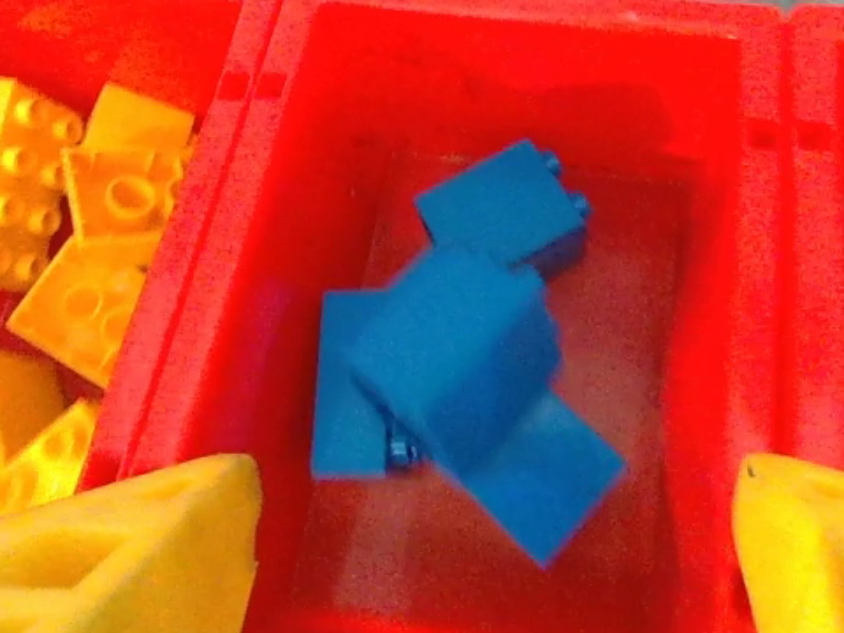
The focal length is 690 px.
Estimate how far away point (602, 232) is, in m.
0.219
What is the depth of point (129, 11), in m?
0.184
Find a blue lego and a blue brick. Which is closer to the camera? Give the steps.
Blue lego: at (507, 208), depth: about 19.1 cm
Blue brick: at (456, 354), depth: about 15.6 cm
Comparison: 15.6 < 19.1
Answer: blue brick
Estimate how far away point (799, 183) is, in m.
0.139
